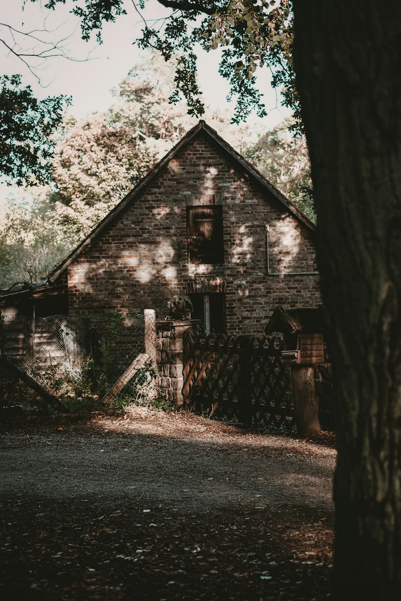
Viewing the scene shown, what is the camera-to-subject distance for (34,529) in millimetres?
4418

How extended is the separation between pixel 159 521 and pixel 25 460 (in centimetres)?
336

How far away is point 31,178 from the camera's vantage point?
162 ft

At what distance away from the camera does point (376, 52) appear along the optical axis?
204 centimetres

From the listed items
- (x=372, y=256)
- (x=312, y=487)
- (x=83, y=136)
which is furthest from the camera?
(x=83, y=136)

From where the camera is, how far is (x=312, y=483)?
5707 mm

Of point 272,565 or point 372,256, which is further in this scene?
point 272,565

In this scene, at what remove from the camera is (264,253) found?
17.4m

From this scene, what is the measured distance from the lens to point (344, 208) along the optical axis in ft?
6.96

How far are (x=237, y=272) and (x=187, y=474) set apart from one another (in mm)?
11399

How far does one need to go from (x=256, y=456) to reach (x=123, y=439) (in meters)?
2.44

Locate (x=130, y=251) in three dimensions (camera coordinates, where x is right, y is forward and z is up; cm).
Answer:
(-213, 1695, 149)

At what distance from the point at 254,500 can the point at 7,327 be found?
12.4m

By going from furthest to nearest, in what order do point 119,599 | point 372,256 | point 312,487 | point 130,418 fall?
1. point 130,418
2. point 312,487
3. point 119,599
4. point 372,256

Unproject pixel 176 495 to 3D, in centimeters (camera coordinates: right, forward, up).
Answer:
(-24, 547, -192)

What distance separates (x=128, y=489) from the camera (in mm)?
5734

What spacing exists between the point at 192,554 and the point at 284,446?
13.7 ft

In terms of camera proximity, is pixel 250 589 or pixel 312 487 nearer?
pixel 250 589

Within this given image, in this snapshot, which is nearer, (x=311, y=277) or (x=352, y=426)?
(x=352, y=426)

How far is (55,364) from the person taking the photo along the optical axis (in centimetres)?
1391

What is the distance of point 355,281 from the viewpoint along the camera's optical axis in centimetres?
211

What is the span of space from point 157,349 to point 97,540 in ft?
23.6

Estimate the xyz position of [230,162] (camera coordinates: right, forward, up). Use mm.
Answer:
(950, 17375, 4333)
